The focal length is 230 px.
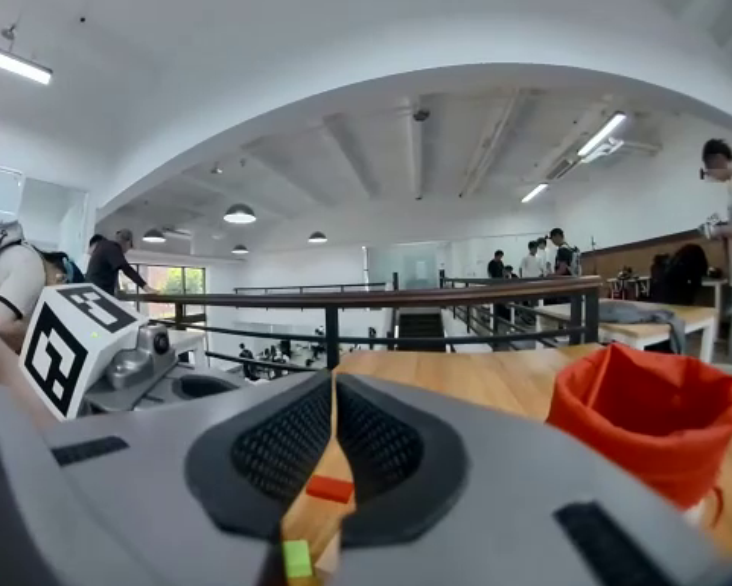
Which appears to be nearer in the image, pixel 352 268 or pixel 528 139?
pixel 528 139

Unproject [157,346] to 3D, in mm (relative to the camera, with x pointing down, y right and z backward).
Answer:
(46, -157, -135)

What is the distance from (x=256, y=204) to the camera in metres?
5.057

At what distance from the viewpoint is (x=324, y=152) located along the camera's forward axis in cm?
363.9

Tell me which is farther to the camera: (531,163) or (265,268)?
(265,268)

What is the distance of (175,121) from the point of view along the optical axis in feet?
4.194

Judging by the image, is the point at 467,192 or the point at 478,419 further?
the point at 467,192

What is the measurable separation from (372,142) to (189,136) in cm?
314.3

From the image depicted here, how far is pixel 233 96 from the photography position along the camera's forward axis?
1.138 metres

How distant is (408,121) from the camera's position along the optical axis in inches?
115.61

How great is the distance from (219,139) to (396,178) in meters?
4.480

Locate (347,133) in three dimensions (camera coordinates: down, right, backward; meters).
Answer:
(-2.628, -0.248, -3.239)

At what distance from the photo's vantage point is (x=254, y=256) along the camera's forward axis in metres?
6.359

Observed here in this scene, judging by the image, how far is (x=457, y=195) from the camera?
577.1cm

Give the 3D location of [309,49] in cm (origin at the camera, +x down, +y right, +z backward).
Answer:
(-161.2, -32.7, -99.9)

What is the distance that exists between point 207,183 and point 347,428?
540.1 cm

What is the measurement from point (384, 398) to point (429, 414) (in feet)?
0.064

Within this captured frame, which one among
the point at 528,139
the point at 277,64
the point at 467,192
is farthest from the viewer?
the point at 467,192

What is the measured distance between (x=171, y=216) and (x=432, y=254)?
6877 millimetres

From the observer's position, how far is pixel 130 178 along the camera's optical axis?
1.447m

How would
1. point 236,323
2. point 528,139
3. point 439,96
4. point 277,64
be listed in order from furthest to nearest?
point 236,323 > point 528,139 > point 439,96 > point 277,64

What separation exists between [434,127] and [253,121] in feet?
10.500

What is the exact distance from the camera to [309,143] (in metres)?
3.295
